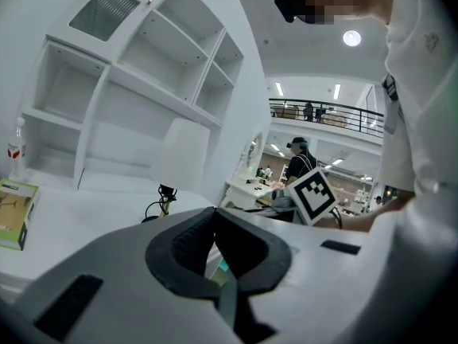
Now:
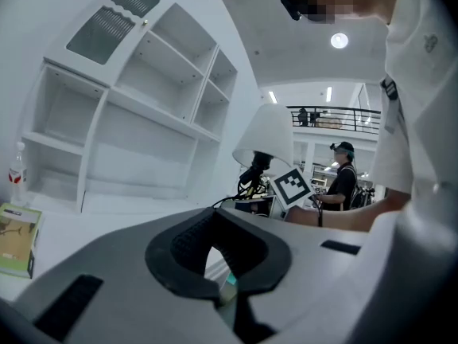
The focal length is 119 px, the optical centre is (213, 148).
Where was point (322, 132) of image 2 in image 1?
[326, 129]
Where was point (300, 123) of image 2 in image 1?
[305, 117]
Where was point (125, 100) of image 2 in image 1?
[126, 78]
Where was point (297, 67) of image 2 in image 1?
[307, 60]
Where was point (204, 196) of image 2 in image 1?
[203, 180]
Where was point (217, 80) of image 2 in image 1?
[222, 64]
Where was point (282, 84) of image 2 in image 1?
[290, 77]
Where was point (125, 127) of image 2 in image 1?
[125, 106]
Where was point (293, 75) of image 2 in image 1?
[301, 67]
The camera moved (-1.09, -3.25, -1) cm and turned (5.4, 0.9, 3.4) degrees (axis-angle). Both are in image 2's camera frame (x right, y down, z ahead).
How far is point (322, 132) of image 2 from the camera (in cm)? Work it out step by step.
Same point in image 1: (326, 129)
Lens distortion: too large to triangulate
Estimated depth ≈ 296.2 cm
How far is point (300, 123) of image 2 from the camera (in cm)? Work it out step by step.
Same point in image 1: (305, 117)
Lens distortion: too large to triangulate
Estimated depth ≈ 386.0 cm
